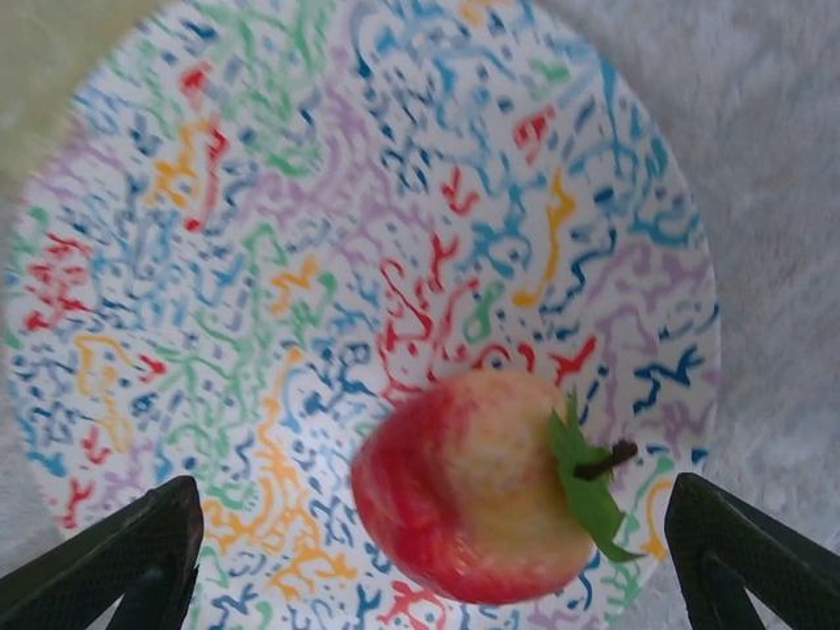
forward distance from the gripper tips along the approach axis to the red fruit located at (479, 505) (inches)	0.6
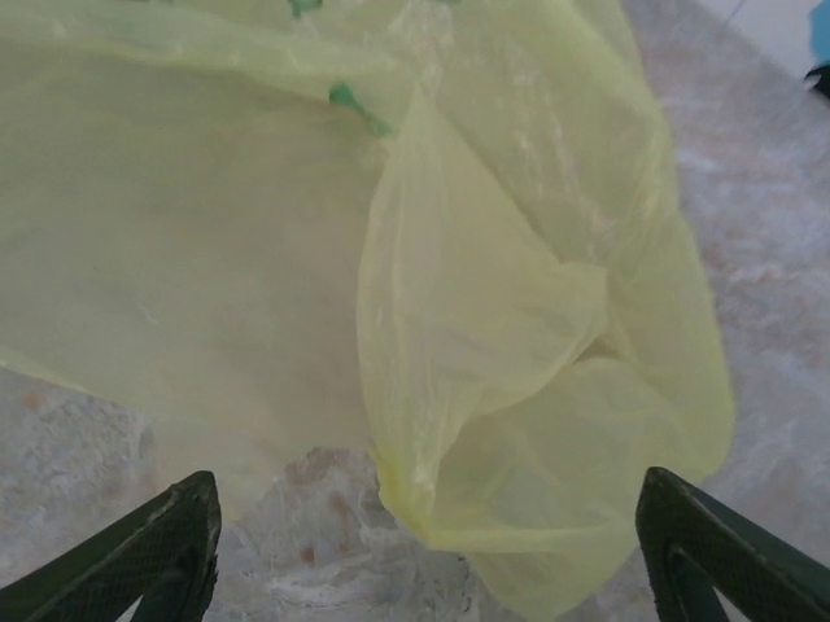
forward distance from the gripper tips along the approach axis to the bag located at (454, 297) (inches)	4.0
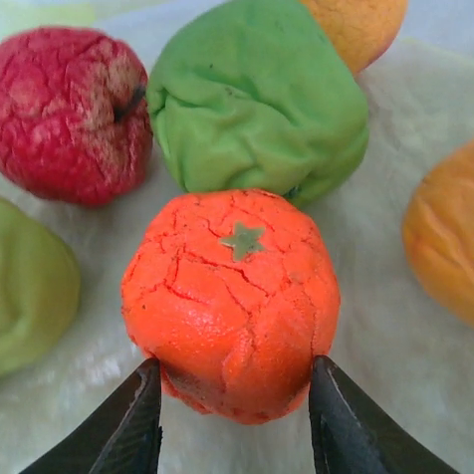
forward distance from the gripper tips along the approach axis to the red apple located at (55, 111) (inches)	2.3
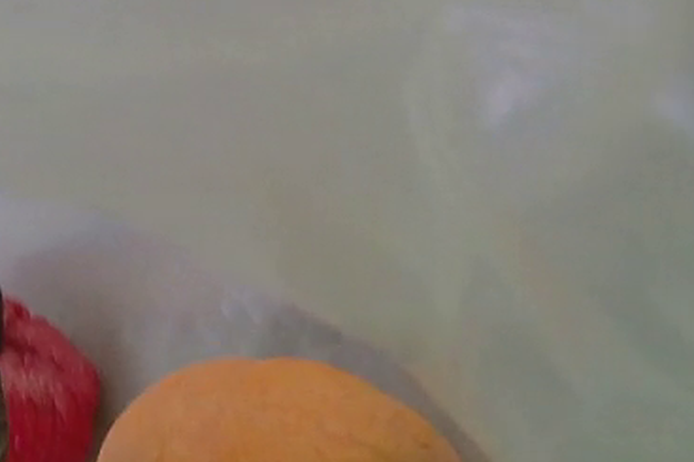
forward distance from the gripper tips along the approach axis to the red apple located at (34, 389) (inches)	2.2
